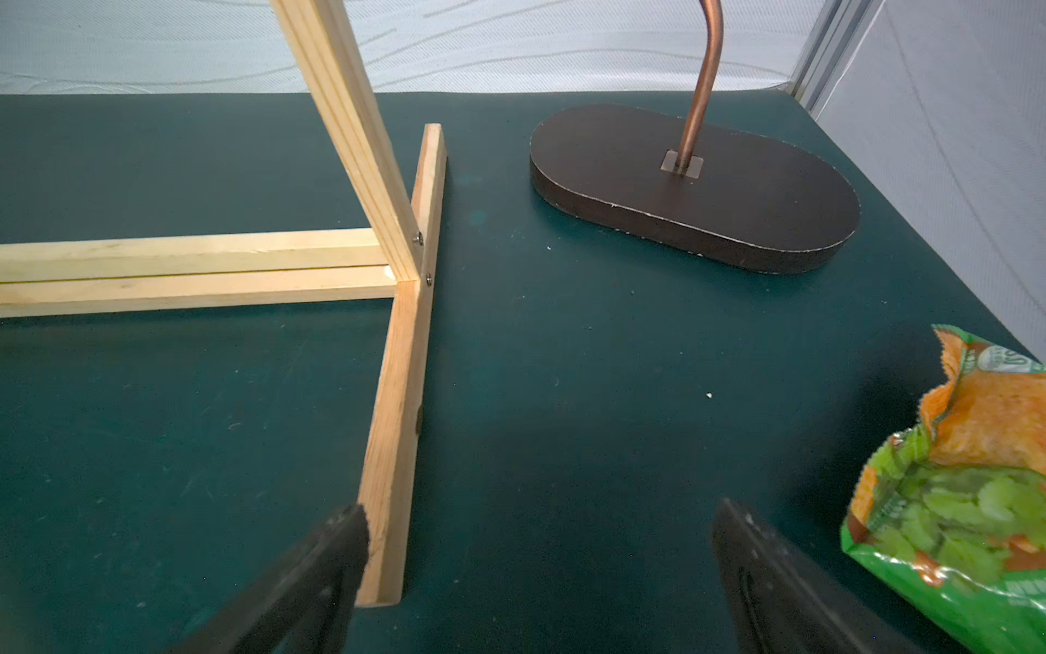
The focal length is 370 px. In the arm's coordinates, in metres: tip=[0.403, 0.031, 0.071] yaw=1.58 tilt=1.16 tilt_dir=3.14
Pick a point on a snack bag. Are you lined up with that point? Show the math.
Snack bag: at (946, 521)
Spot straight below the gripper: (529, 566)
Offset right in the picture ≈ 0.134 m
Offset up in the picture ≈ 0.008 m
Picture right, in the arm's axes = (cos(yaw), sin(yaw)) = (cos(1.58), sin(1.58)) = (-0.009, 1.000)
Picture up, in the arm's axes = (-sin(yaw), cos(yaw)) = (-1.000, -0.009)
Move = offset right × picture right + offset up × picture up = 0.134 × (-0.009, 1.000) + 0.008 × (-1.000, -0.009) = (-0.009, 0.134) m
Target = tip + move = (0.403, 0.031) + (-0.009, 0.134) = (0.394, 0.165) m
Distance to move = √((-0.009)² + 0.134²) = 0.134 m
Lined up (within 0.02 m)? 0.134 ≥ 0.02, so no
